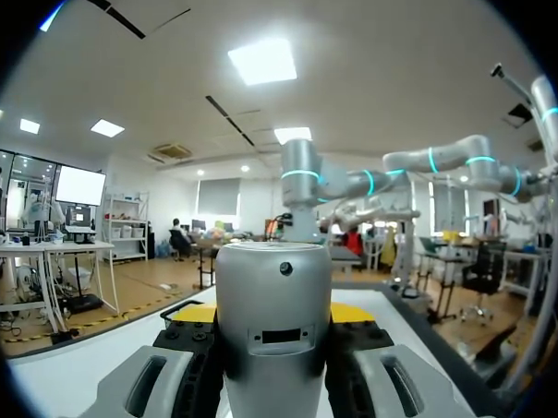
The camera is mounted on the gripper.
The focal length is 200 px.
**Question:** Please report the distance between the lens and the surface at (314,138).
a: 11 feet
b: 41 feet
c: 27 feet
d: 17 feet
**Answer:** a: 11 feet

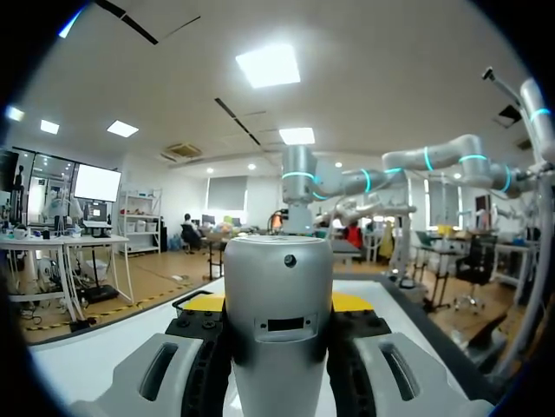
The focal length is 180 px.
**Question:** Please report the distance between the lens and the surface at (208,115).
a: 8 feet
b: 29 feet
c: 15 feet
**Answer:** a: 8 feet

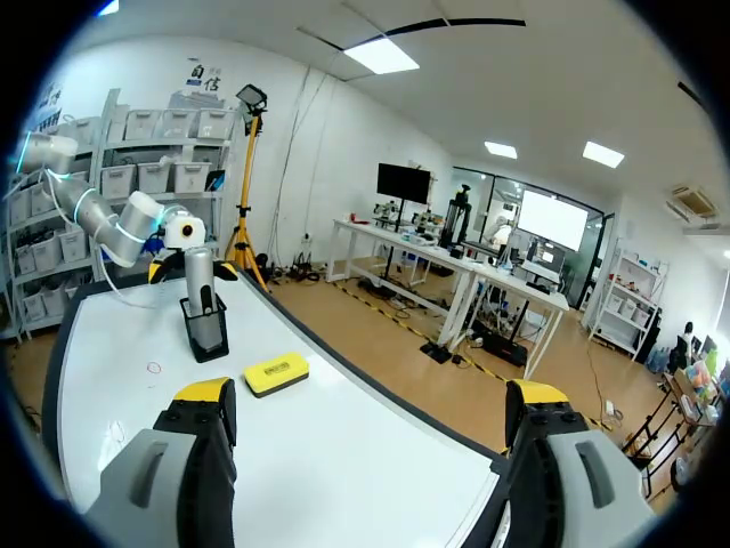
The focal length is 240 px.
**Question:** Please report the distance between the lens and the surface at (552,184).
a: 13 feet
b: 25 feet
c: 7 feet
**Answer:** a: 13 feet

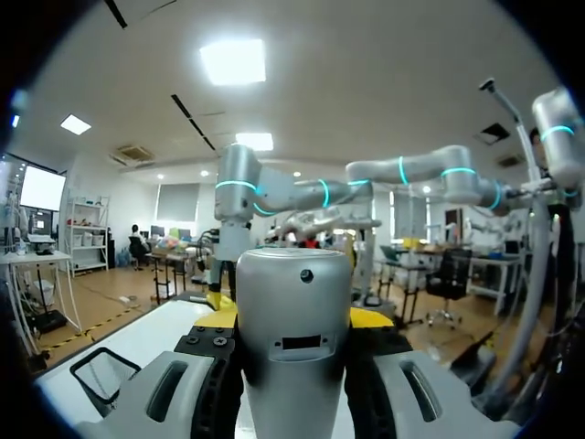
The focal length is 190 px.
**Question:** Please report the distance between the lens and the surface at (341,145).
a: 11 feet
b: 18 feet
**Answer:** a: 11 feet

